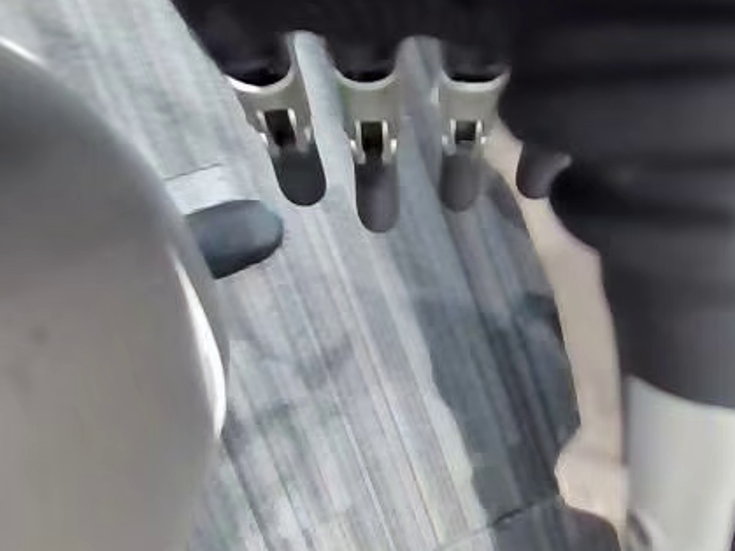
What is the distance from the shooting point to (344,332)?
596 mm

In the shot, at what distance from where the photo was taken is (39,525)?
0.163m

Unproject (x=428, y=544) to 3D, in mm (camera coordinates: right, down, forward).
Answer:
(74, 321, 615)

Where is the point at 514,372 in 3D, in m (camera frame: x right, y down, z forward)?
(0.185, 0.122, 0.642)

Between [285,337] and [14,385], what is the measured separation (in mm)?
423

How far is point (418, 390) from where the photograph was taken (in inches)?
24.18

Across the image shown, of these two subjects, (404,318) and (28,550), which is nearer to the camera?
(28,550)

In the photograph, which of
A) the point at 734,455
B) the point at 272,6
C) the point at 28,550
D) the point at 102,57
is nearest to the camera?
the point at 734,455

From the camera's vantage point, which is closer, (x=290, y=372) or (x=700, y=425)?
(x=700, y=425)

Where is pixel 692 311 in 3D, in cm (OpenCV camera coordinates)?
(3.5, 0.4, 5.4)

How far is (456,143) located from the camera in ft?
0.491

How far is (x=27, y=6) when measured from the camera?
529mm

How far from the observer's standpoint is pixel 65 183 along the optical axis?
0.185 m

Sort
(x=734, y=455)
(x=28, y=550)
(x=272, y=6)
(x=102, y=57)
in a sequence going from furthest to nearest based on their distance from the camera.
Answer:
1. (x=102, y=57)
2. (x=28, y=550)
3. (x=272, y=6)
4. (x=734, y=455)

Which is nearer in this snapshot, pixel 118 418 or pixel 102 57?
pixel 118 418

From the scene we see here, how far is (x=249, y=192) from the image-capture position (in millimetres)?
574

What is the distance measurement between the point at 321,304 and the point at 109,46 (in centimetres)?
31.3

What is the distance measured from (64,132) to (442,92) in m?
0.134

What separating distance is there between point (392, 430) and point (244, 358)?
18.4cm

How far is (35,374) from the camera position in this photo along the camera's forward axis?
0.165 m

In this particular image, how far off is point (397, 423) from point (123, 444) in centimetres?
45.3

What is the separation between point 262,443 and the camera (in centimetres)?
57.7

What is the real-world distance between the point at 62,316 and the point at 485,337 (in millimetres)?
522
